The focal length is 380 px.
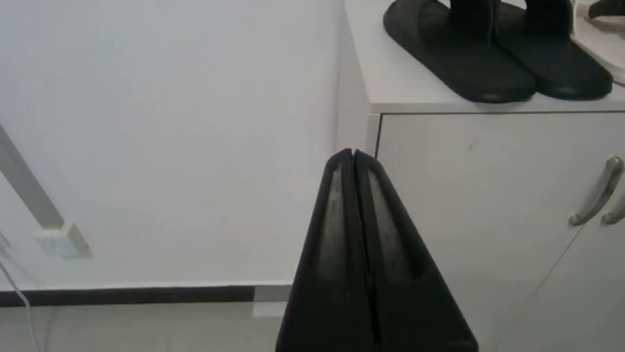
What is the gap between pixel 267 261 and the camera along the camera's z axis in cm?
70.5

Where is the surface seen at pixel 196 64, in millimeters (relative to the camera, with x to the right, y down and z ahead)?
(-138, -132, 452)

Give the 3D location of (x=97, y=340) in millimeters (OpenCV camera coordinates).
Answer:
(-409, 313, 716)

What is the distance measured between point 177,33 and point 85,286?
557mm

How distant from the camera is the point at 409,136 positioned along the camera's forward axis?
250 millimetres

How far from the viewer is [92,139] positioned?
51.4 cm

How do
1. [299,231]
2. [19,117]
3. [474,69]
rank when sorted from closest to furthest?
[474,69], [19,117], [299,231]

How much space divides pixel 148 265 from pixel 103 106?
0.332 metres

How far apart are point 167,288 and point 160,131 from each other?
36.5cm

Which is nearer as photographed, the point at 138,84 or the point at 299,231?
the point at 138,84

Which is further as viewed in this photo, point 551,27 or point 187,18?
point 187,18

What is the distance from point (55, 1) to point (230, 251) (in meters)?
0.439

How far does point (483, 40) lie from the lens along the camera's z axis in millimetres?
285

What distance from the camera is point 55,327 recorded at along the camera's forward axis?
0.730 m

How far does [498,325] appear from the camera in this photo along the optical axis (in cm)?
45.3

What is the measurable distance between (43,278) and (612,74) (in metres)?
0.884

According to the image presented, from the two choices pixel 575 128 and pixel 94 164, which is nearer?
pixel 575 128

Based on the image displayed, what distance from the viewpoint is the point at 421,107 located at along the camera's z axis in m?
0.237

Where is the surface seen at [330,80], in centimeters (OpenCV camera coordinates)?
(2.1, -11.8, 46.8)

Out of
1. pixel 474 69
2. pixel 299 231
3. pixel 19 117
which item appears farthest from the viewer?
pixel 299 231

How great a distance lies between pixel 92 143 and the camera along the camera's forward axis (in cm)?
51.6

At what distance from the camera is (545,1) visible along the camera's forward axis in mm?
294

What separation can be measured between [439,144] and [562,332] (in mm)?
393
